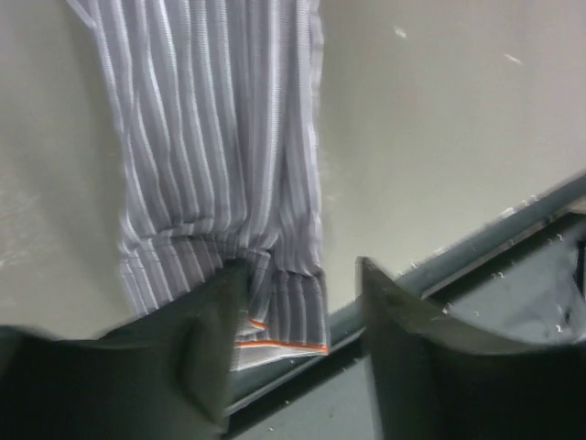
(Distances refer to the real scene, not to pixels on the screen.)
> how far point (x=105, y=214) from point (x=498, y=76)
Roughly 20.6 cm
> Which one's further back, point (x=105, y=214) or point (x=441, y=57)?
Point (x=441, y=57)
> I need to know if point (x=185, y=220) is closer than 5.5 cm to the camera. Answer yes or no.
No
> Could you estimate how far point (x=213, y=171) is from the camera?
Roughly 13.1 cm
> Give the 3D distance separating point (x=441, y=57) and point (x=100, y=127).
Roughly 15.7 cm
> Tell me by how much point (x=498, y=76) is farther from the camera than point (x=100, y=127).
Roughly 6.8 cm
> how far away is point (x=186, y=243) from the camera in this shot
Roughly 13.8 cm
